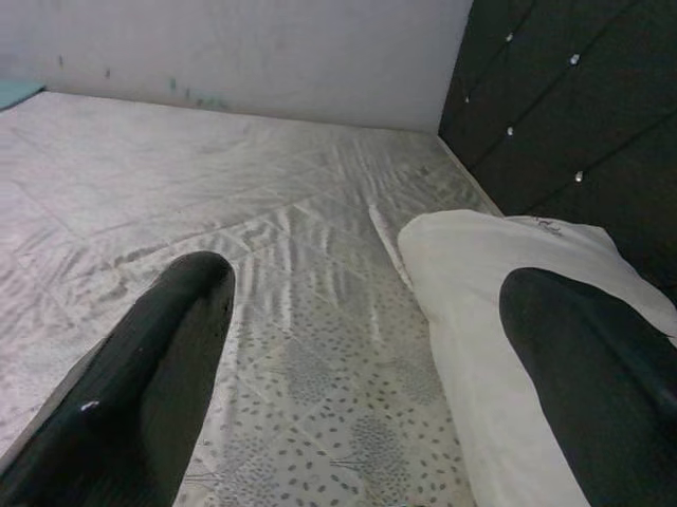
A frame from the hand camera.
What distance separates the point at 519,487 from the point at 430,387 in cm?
21 centimetres
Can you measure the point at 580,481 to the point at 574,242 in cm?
64 centimetres
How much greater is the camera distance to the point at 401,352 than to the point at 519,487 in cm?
25 centimetres
